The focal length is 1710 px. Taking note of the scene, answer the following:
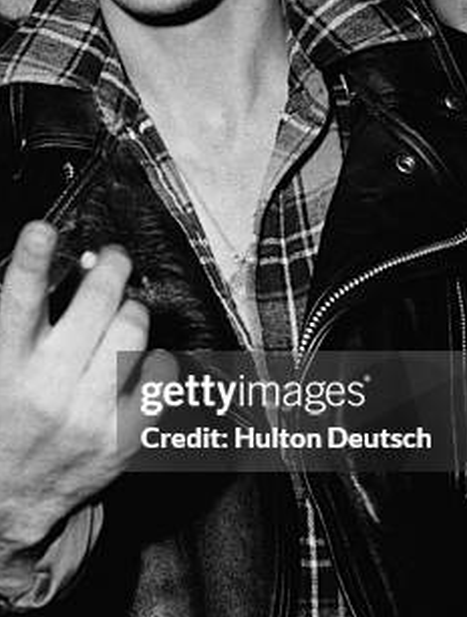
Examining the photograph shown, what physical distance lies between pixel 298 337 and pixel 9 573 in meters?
0.37

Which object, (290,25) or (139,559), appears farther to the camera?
(290,25)

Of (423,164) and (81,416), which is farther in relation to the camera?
(423,164)

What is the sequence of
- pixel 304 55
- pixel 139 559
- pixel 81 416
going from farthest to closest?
pixel 304 55 > pixel 139 559 > pixel 81 416

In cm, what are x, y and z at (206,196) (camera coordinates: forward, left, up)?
(144, 2, 9)

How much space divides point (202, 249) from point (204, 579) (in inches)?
10.5

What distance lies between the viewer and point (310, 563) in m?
1.31

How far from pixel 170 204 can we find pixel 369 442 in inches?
9.9

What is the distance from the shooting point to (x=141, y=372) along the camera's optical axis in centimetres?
100

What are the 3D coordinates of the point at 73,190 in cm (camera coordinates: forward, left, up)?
(136, 13, 9)

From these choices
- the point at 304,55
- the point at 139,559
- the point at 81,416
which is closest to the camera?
the point at 81,416

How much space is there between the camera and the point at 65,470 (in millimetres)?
1023

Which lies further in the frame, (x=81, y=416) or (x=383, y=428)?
(x=383, y=428)

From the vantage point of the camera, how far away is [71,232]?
4.40ft

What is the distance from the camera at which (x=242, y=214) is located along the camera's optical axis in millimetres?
1435

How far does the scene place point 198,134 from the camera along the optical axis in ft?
4.83

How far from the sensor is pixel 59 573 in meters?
1.09

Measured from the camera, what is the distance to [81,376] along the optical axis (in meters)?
0.97

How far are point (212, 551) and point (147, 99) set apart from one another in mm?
412

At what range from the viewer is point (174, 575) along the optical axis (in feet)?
4.21

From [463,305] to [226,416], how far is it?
0.74 feet

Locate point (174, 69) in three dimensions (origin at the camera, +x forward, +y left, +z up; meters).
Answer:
(1.48, 0.05, 0.21)

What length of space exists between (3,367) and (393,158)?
1.78 feet
